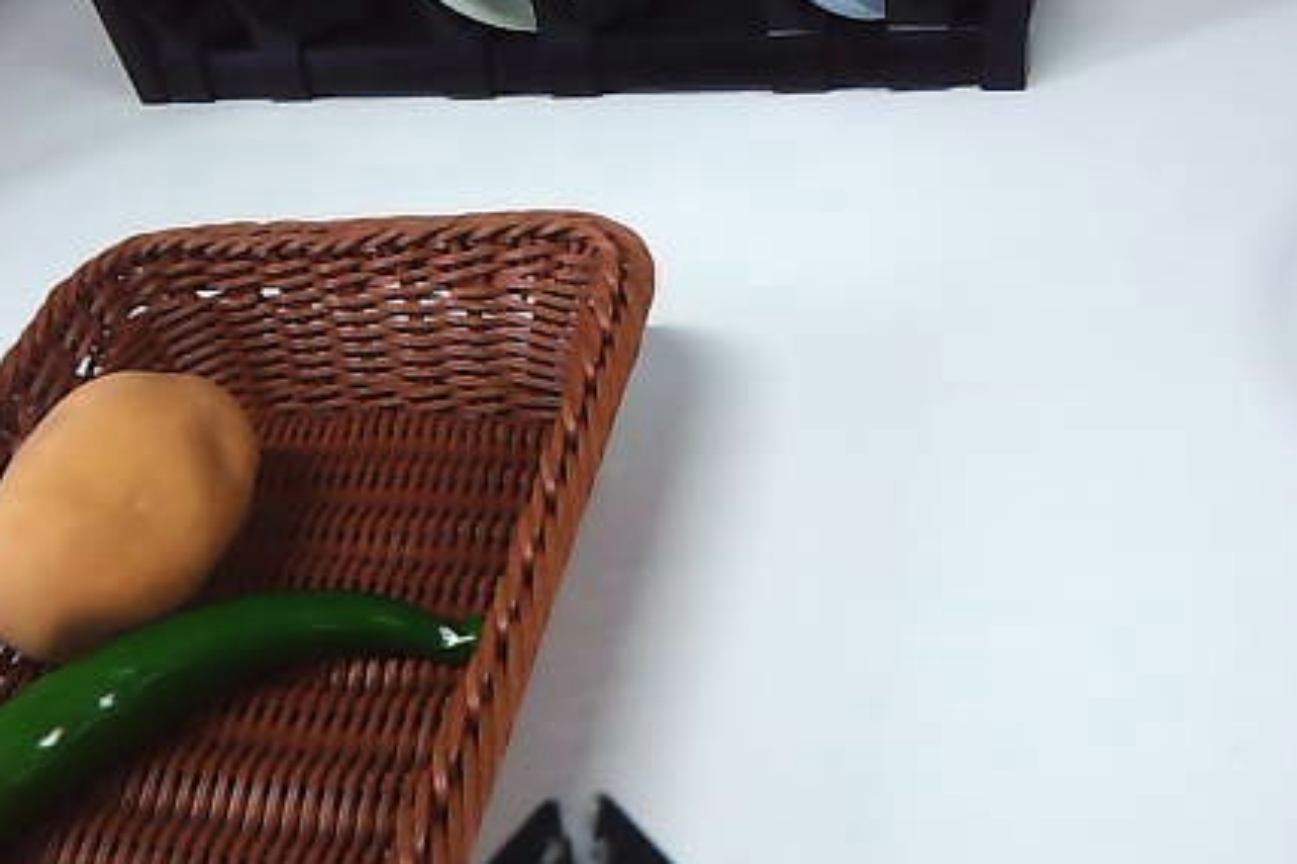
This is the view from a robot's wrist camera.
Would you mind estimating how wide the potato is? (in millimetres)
57 mm
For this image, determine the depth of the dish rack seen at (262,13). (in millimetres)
631 mm
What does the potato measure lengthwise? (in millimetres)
86 mm
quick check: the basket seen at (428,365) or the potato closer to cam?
the potato
